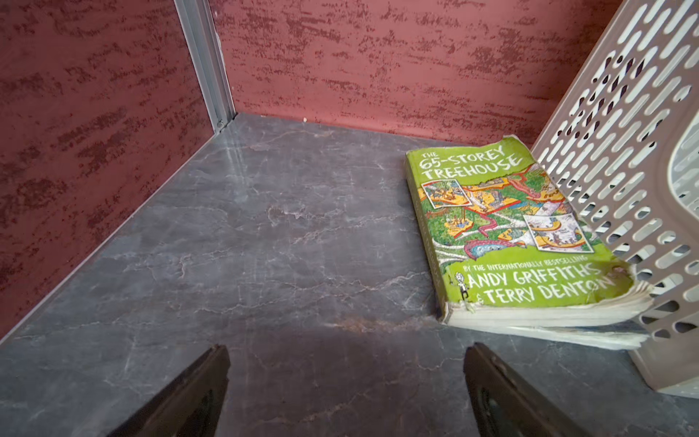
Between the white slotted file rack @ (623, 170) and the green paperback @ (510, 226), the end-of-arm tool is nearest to the green paperback.
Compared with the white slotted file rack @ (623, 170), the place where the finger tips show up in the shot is lower.
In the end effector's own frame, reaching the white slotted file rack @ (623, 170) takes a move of 240 mm right, 26 mm up and 144 mm forward.
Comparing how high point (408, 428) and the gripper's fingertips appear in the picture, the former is lower.
